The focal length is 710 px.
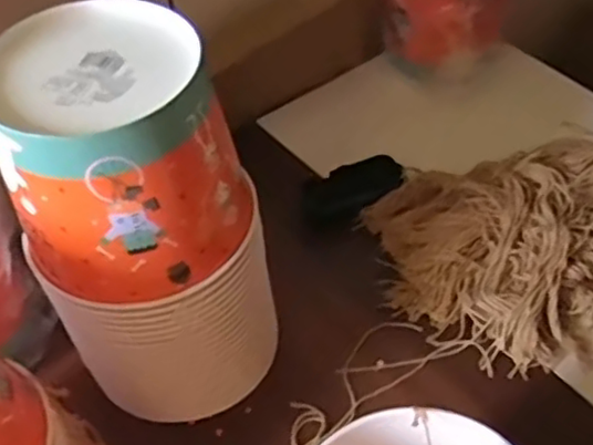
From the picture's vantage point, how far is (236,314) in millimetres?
549

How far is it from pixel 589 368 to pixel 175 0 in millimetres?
539

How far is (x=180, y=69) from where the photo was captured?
16.85 inches

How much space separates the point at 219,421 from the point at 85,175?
282 millimetres

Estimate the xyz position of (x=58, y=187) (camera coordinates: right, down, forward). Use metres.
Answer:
(-0.134, -0.019, 0.418)

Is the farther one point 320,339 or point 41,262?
point 320,339

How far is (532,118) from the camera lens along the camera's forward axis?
86.1 cm

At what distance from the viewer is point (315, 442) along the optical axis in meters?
0.588

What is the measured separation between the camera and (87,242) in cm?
44.8

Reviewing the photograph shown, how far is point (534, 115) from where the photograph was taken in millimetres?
859

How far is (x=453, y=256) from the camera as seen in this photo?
26.07 inches

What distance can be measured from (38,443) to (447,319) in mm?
371

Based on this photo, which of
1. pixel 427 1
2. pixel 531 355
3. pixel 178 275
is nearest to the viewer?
pixel 178 275

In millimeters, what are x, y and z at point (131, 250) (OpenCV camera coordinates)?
(-102, 18, 452)

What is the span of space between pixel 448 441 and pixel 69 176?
0.281 metres

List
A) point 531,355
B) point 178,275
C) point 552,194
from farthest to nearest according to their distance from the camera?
point 552,194 → point 531,355 → point 178,275

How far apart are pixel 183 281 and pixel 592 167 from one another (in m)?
0.476

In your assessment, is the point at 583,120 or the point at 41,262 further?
the point at 583,120

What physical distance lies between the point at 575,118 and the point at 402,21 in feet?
0.794

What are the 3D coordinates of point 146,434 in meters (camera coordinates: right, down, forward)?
(-0.127, 0.180, 0.602)

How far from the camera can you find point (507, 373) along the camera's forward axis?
628 millimetres

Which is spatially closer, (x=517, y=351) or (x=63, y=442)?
(x=63, y=442)

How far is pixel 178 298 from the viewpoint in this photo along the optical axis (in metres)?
0.489
